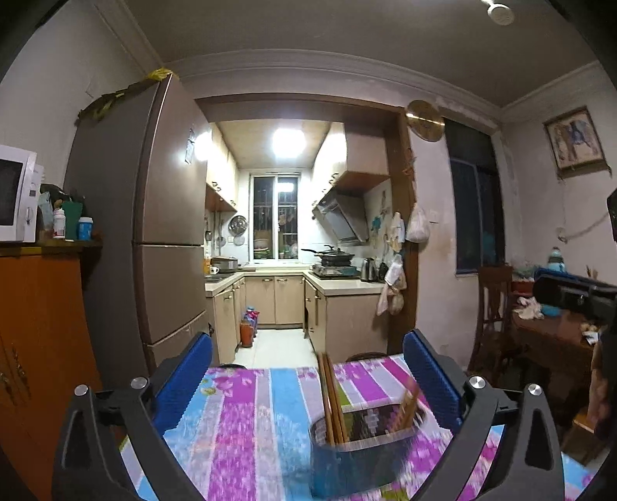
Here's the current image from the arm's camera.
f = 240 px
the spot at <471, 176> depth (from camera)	1654 millimetres
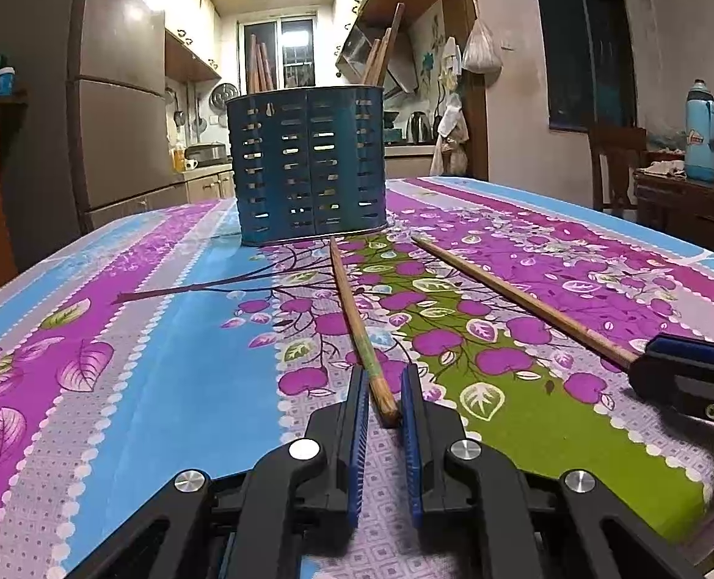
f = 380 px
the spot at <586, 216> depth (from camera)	385 millimetres
